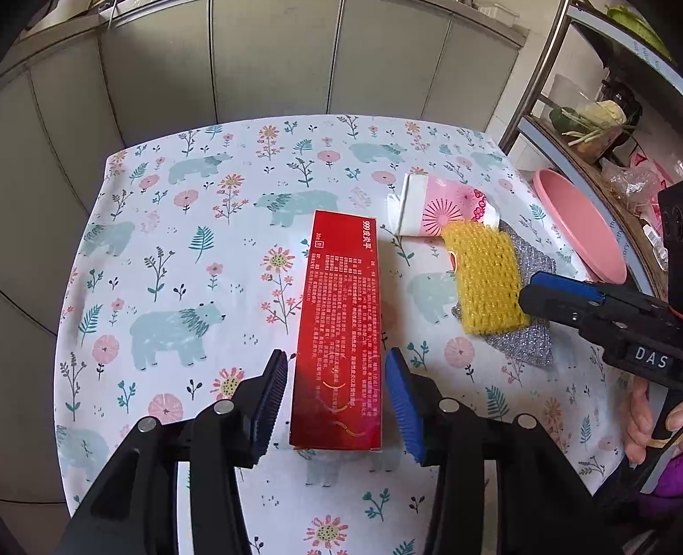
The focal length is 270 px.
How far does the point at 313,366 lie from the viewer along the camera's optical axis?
0.378ft

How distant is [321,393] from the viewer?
0.354ft

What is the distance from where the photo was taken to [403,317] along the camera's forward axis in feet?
0.542

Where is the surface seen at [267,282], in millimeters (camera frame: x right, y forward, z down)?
(-46, 165, 3)

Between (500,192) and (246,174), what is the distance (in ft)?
0.909

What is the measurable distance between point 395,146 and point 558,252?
8.73 inches

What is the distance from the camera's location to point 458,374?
5.84 inches

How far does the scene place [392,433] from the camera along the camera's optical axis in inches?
4.89

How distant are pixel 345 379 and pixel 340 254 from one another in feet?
0.228

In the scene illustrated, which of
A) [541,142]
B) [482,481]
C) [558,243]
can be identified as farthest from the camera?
[541,142]

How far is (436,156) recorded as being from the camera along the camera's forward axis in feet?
0.920

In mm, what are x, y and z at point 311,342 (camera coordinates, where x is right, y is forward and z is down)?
(-14, 121, 30)

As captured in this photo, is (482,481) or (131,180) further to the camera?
(131,180)

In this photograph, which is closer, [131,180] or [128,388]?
[128,388]

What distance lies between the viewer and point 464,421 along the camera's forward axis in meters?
0.065

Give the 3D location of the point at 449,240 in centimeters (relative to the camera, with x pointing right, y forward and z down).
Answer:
(7.5, 17.7, -2.6)

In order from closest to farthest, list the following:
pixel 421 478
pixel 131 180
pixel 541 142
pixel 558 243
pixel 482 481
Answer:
pixel 482 481, pixel 421 478, pixel 131 180, pixel 558 243, pixel 541 142

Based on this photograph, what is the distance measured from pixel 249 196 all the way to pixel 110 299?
135 millimetres

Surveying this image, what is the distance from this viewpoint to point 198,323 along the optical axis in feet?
0.467

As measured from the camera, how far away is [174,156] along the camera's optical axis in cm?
21.9

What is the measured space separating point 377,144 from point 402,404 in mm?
265

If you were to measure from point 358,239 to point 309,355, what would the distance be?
0.076 metres

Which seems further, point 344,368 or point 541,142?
point 541,142
